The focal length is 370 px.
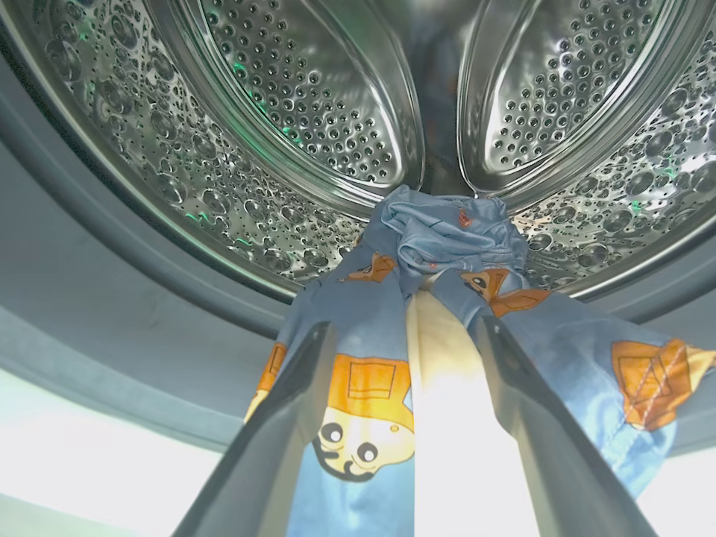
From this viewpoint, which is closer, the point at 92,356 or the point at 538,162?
the point at 92,356

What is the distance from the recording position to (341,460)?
132mm

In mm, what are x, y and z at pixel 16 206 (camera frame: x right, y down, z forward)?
(-110, -20, 127)

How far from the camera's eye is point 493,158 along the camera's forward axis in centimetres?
38.0

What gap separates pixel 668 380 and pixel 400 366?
9.7 centimetres

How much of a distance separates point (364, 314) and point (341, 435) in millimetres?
50

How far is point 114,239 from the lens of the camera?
159 mm

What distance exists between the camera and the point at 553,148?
1.177 feet

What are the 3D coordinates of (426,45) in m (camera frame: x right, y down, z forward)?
(0.063, -0.203, 0.334)

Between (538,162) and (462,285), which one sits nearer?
(462,285)

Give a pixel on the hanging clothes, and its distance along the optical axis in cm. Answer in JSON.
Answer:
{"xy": [444, 238], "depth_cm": 22.7}

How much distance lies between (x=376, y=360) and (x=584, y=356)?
0.085 meters

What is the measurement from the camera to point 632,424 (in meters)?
0.115

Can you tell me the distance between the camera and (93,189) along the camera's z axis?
154 mm

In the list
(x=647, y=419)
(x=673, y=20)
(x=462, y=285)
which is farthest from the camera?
(x=673, y=20)

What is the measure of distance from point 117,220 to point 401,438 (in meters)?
0.144

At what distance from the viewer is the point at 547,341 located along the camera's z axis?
153 millimetres

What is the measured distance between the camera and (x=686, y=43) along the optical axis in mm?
274
